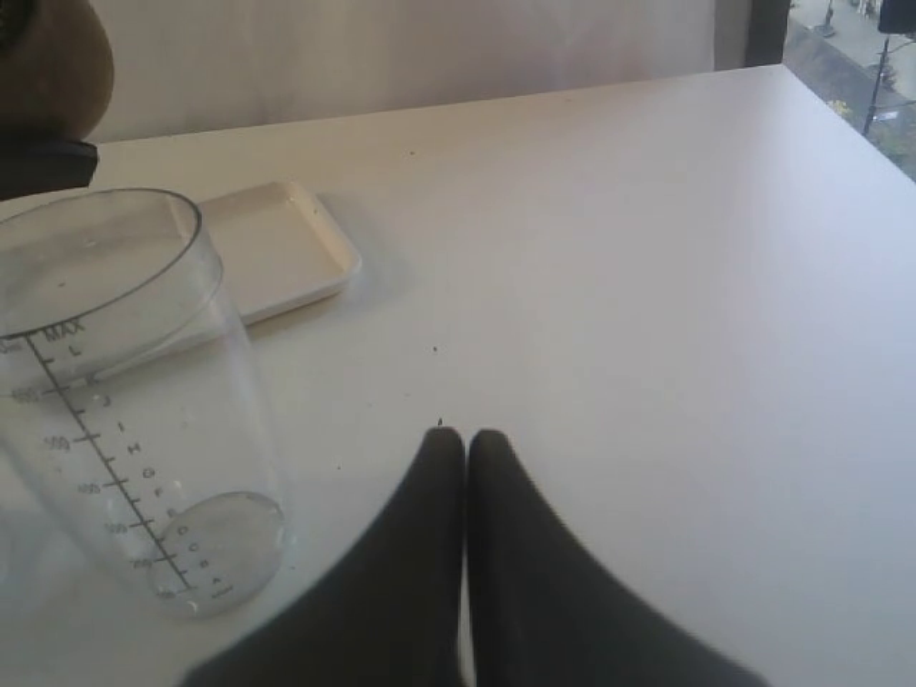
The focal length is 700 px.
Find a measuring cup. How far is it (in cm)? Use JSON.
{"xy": [135, 422], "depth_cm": 21.2}
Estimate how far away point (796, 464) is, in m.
0.32
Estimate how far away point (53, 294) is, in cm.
24.6
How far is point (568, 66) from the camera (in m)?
0.70
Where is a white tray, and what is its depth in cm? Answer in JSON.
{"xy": [288, 256], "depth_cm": 51.2}
